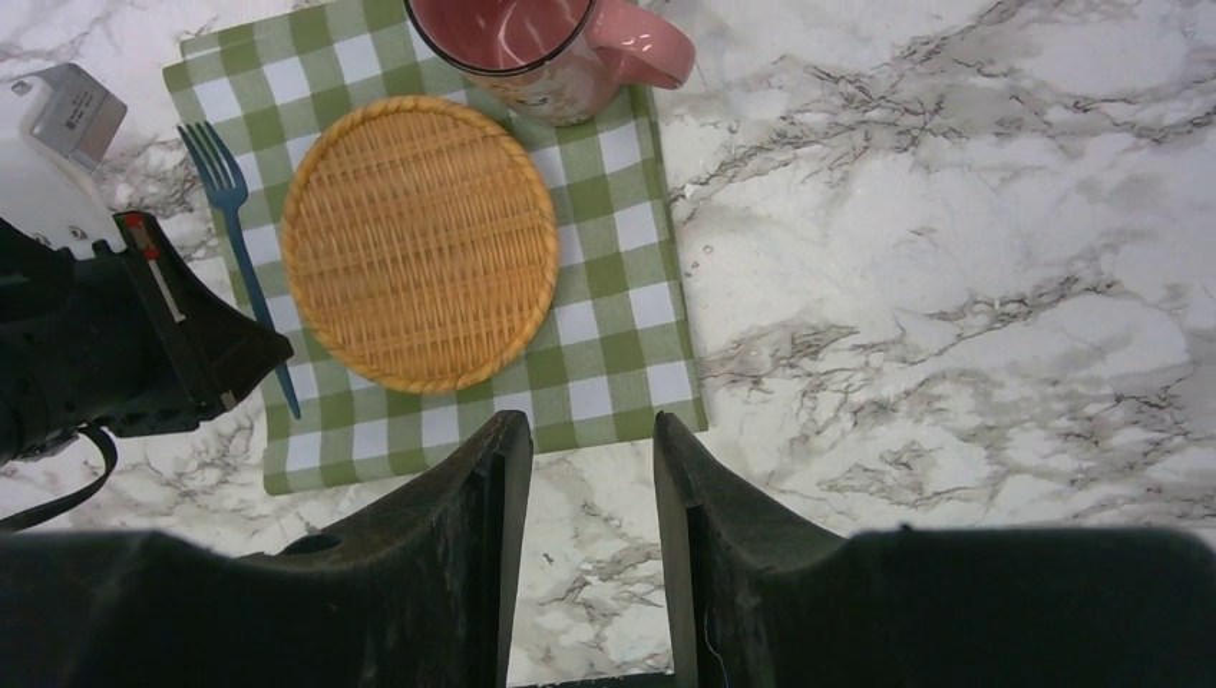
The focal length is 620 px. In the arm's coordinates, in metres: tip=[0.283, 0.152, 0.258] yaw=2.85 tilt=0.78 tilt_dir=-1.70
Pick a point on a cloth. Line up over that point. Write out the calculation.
Cloth: pixel (276, 75)
Going straight down, the gripper lands at: (666, 340)
Error right in the picture: about -0.248 m
Error up in the picture: about 0.170 m
Picture right, in the arm's axes = (cos(yaw), sin(yaw)) = (cos(2.85), sin(2.85)) = (-0.958, 0.287)
Picture up, in the arm's axes = (-sin(yaw), cos(yaw)) = (-0.287, -0.958)
Move = error right * picture right + error up * picture up = -0.248 * (-0.958, 0.287) + 0.170 * (-0.287, -0.958) = (0.189, -0.234) m
New position = tip + move = (0.283, 0.152) + (0.189, -0.234) = (0.472, -0.082) m
Length of the move = sqrt(0.189^2 + (-0.234)^2) = 0.301 m
Lined up already (within 0.02 m)? 0.301 >= 0.02, so no
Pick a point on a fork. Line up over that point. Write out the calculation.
Fork: pixel (221, 175)
Going straight down, the gripper lands at: (666, 340)
Error right in the picture: about -0.296 m
Error up in the picture: about 0.110 m
Picture right, in the arm's axes = (cos(yaw), sin(yaw)) = (cos(2.85), sin(2.85)) = (-0.958, 0.287)
Picture up, in the arm's axes = (-sin(yaw), cos(yaw)) = (-0.287, -0.958)
Move = error right * picture right + error up * picture up = -0.296 * (-0.958, 0.287) + 0.110 * (-0.287, -0.958) = (0.252, -0.190) m
New position = tip + move = (0.283, 0.152) + (0.252, -0.190) = (0.535, -0.038) m
Length of the move = sqrt(0.252^2 + (-0.190)^2) = 0.316 m
Lined up already (within 0.02 m)? 0.316 >= 0.02, so no
